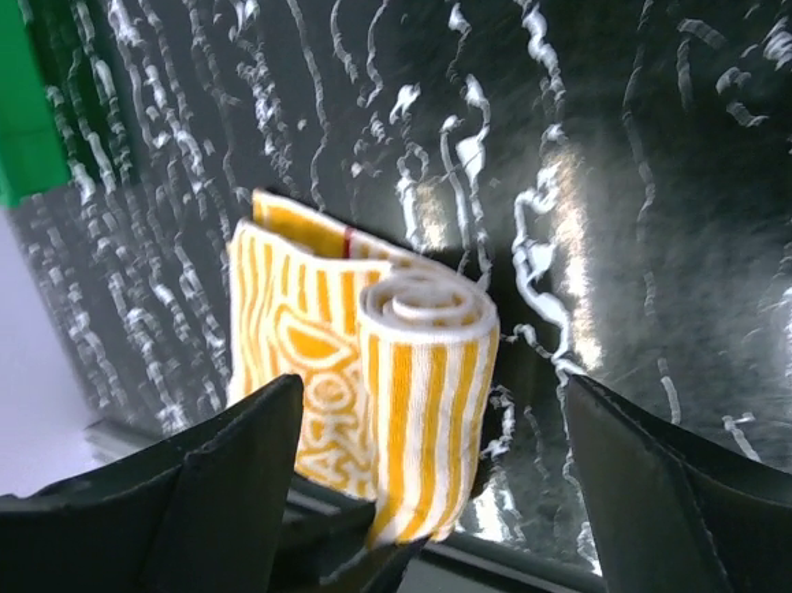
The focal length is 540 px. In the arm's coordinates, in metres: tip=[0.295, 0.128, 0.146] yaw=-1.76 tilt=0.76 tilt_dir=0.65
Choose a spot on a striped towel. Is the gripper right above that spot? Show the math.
Striped towel: at (389, 336)
Spot straight below the gripper: (603, 264)
Offset right in the picture: about -0.079 m
Offset up in the picture: about -0.034 m
Picture right, in the arm's axes = (cos(yaw), sin(yaw)) = (cos(-1.76), sin(-1.76)) = (-0.188, -0.982)
Picture up, in the arm's axes = (-sin(yaw), cos(yaw)) = (0.982, -0.188)
Move = offset right * picture right + offset up * picture up = -0.079 * (-0.188, -0.982) + (-0.034) * (0.982, -0.188) = (-0.019, 0.084) m
New position = tip + move = (0.295, 0.128) + (-0.019, 0.084) = (0.276, 0.212) m
Distance to move = sqrt((-0.019)^2 + 0.084^2) = 0.086 m
Lined up (within 0.02 m)? 0.086 >= 0.02, so no
